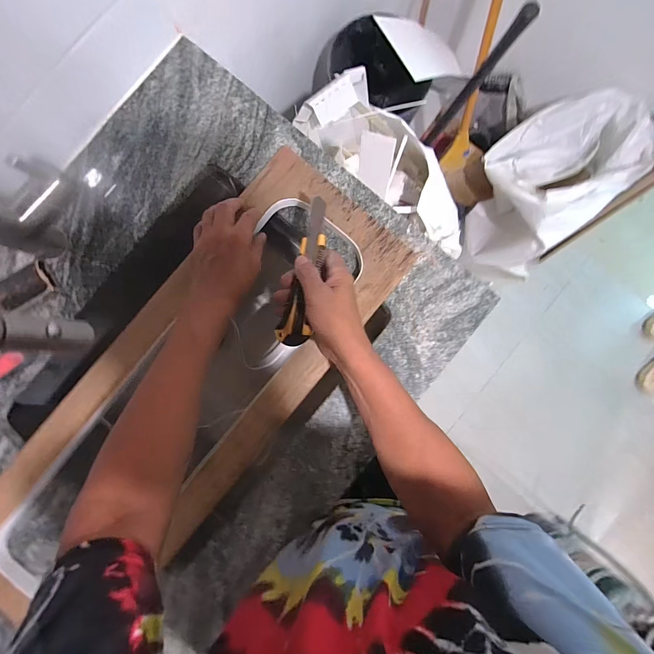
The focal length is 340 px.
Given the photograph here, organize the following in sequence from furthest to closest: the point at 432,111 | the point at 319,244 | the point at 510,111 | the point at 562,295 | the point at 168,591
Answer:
the point at 562,295 → the point at 432,111 → the point at 510,111 → the point at 168,591 → the point at 319,244

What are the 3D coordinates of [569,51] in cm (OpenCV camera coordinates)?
(69.1, -78.4, 98.3)

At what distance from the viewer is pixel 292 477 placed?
0.460 metres

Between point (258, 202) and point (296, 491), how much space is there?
1.314ft

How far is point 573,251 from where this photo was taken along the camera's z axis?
1274mm

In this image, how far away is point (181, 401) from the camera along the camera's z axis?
32.7cm

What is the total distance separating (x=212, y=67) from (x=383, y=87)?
588 millimetres

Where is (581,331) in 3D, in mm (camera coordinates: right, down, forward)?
(1014, 20, 1356)

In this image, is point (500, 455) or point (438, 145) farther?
point (500, 455)

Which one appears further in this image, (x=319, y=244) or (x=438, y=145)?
(x=438, y=145)

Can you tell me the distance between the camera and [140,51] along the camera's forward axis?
0.451 meters

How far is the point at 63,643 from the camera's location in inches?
7.35

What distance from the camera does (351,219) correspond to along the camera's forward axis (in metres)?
0.467

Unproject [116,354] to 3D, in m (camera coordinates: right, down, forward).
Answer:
(-0.277, 0.036, 0.437)

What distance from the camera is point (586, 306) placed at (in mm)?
1322

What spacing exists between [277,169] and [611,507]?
1689mm

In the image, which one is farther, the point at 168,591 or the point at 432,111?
the point at 432,111

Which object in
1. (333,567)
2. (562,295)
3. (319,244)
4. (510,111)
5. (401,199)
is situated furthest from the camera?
(562,295)

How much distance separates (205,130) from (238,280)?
0.244 meters

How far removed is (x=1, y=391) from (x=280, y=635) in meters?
0.475

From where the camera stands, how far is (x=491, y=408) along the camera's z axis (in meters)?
1.372

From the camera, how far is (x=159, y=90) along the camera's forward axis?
475mm

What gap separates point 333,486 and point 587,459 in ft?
4.446
